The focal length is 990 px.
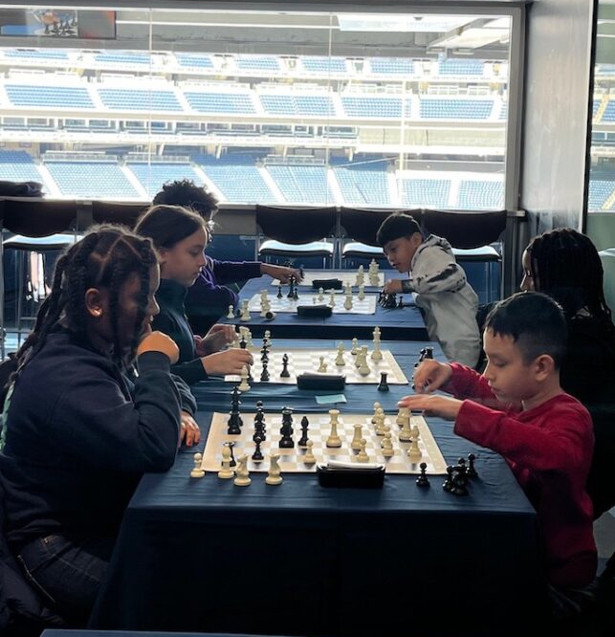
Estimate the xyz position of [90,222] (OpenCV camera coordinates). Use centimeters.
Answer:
(-163, -72, 743)

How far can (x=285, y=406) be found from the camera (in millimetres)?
2562

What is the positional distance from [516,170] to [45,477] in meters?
6.30

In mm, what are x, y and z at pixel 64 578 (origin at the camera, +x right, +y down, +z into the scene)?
(-475, 508, 1935)

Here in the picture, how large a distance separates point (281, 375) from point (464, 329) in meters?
1.53

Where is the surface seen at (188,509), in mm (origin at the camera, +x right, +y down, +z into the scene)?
(-217, 348, 1806)

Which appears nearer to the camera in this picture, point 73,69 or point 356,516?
point 356,516

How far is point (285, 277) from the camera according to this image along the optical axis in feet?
16.2

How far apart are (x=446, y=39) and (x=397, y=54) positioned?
41cm

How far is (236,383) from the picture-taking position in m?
2.85

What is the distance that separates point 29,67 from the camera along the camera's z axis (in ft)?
26.8

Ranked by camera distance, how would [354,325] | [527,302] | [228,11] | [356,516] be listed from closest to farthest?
[356,516], [527,302], [354,325], [228,11]

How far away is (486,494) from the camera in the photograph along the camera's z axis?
1900 mm

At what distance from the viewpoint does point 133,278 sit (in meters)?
2.07

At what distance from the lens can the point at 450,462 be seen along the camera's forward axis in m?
2.11

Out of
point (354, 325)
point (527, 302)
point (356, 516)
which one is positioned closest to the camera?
point (356, 516)

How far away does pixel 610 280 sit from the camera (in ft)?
16.2

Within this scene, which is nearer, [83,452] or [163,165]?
[83,452]

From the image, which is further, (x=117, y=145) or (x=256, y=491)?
(x=117, y=145)

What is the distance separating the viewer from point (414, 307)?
14.3ft

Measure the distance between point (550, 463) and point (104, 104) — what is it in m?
6.91

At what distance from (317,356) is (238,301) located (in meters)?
1.31

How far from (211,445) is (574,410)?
2.62ft
